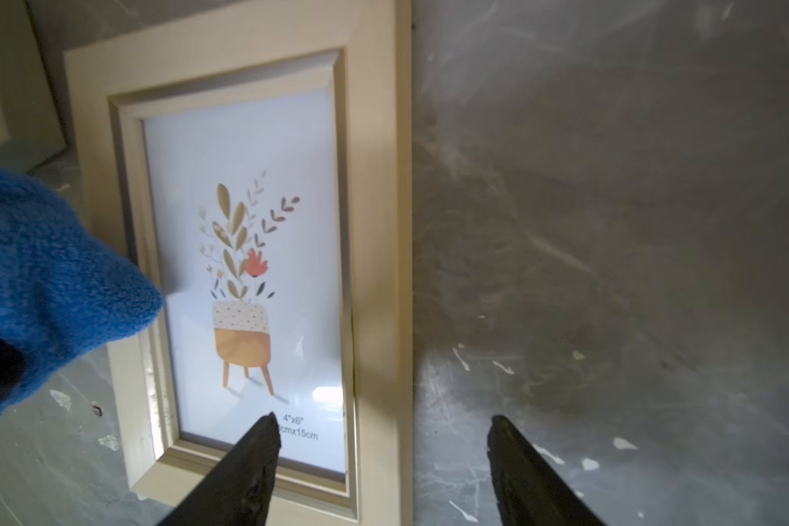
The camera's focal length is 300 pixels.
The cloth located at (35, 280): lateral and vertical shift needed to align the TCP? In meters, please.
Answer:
The move is 0.112 metres left and 0.039 metres up.
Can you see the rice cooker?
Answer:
No
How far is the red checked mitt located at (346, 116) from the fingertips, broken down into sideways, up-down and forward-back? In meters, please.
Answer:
I can't answer that: there isn't a red checked mitt in the photo.
